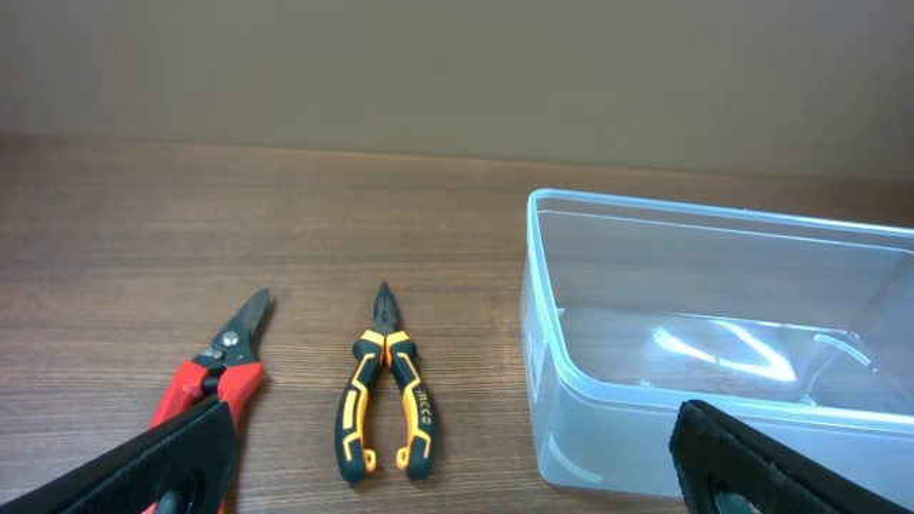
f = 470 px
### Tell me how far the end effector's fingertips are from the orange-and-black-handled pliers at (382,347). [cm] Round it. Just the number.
22

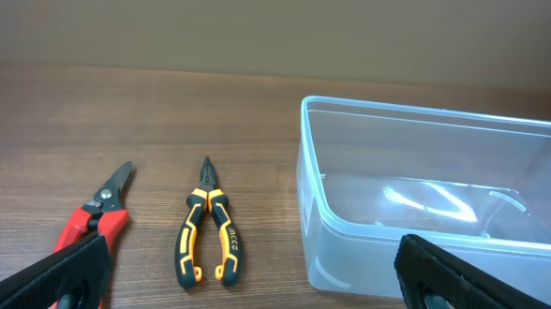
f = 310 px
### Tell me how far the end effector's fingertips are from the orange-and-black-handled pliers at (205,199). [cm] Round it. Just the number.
22

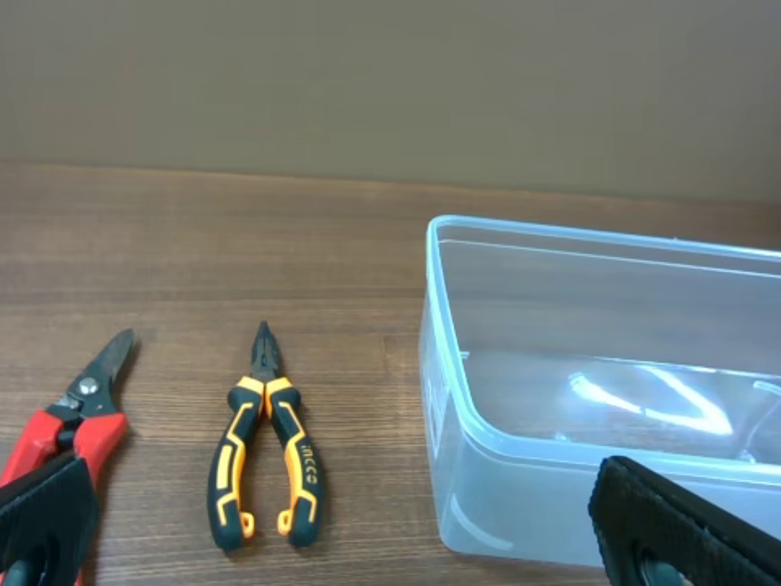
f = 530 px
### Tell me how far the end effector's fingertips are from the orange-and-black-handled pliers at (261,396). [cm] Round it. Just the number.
22

